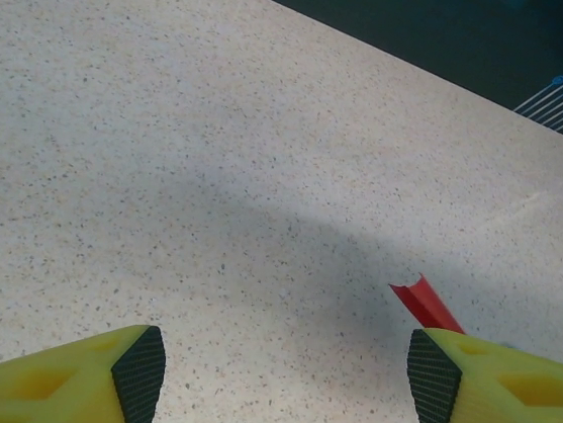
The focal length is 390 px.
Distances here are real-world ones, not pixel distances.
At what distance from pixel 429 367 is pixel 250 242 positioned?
1.030 ft

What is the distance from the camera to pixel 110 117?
0.386 metres

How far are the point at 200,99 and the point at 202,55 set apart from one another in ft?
0.219

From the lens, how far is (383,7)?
55.8cm

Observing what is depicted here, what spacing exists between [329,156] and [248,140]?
10.4 cm

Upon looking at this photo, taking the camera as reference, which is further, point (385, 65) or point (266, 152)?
point (385, 65)

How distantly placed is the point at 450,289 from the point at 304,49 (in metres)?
0.371

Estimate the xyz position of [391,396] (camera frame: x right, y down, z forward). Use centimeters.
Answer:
(10.8, 18.1, 38.9)

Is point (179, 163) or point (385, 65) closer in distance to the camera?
point (179, 163)

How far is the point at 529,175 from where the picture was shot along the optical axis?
2.112 ft

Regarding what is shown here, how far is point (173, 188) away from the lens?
0.383m

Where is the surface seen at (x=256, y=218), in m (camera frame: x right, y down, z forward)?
(-0.026, 0.007, 0.407)

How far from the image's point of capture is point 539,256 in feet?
1.869

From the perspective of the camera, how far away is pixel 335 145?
494 mm

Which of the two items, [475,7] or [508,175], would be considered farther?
[508,175]

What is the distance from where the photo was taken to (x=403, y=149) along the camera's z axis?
544 mm

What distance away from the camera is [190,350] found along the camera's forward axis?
1.090ft
